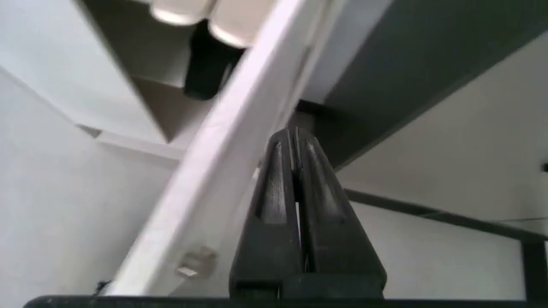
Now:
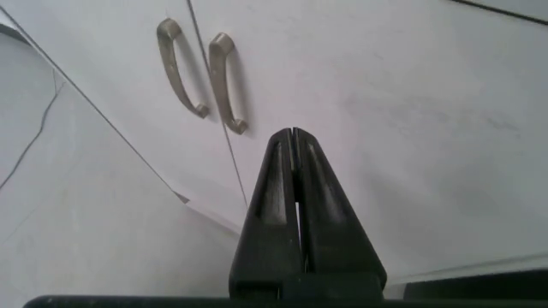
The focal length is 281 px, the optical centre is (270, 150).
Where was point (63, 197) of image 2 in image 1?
out of view
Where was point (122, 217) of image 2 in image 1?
[28, 162]
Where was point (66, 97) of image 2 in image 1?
out of view
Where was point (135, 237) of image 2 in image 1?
[49, 178]
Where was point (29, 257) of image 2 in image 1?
out of view
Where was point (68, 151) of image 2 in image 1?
out of view
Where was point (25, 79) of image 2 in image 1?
out of view
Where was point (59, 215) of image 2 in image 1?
out of view
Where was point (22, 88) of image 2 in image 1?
out of view
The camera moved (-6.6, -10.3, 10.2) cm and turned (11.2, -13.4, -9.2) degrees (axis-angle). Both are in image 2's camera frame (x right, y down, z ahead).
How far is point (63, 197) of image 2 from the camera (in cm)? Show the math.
In image 1: out of view, so can't triangulate
Depth by eye ~ 97.9 cm
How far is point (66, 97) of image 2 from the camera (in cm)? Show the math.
In image 1: out of view, so can't triangulate
Depth by eye ~ 117.6 cm
